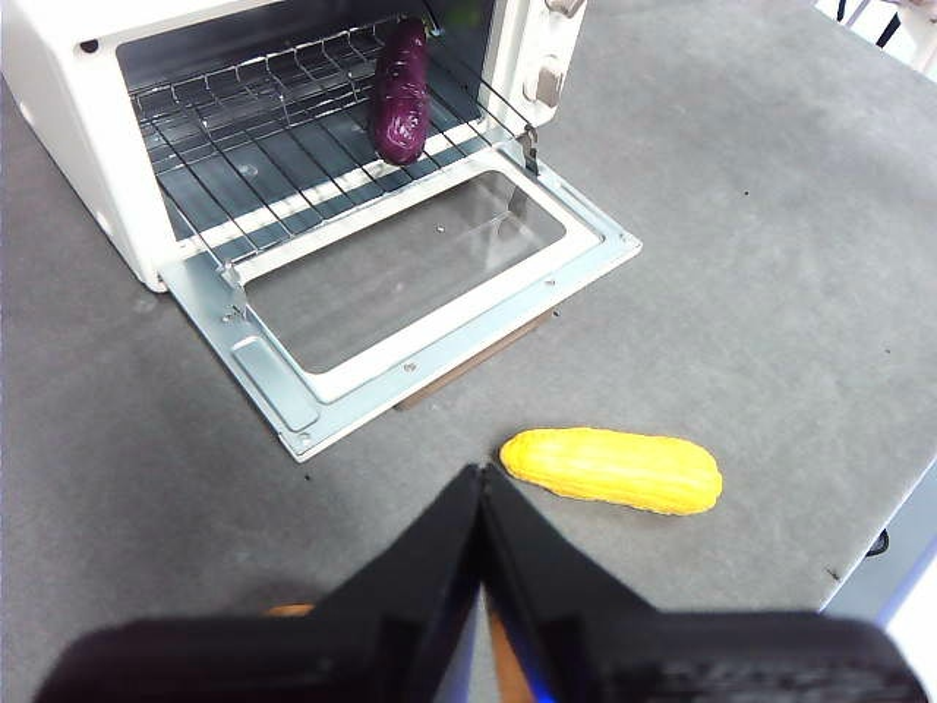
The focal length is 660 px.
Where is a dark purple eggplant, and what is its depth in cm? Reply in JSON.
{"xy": [400, 97], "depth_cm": 47.6}
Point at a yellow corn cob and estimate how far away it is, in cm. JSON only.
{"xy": [612, 467], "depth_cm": 39.2}
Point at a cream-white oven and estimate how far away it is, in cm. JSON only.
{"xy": [59, 87], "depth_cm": 31.8}
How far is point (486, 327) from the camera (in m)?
0.42
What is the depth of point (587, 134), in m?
0.63
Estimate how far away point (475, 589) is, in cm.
11.2
